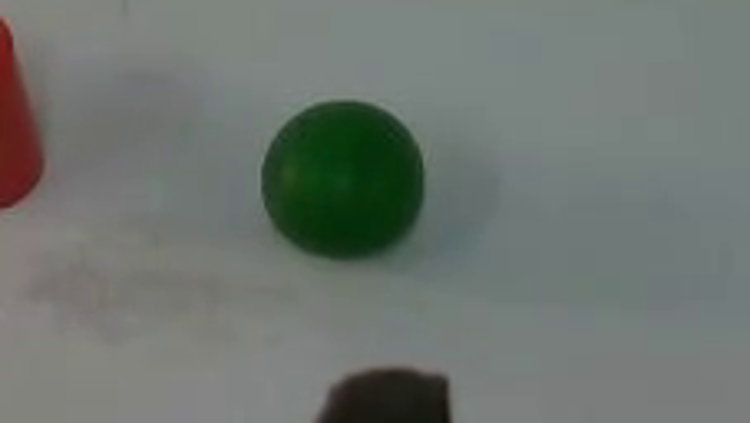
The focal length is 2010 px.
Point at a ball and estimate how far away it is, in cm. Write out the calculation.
Position in the image: (338, 166)
Endpoints: (262, 178), (424, 178)
Apparent span = 424 - 262 = 162 px
True span ≈ 4.3 cm
Distance = focal length · true span / apparent span = 2010 · 4.3 / 162 = 53.4 cm
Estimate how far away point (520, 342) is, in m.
0.542
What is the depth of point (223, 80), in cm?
59.2
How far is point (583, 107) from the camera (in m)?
0.591
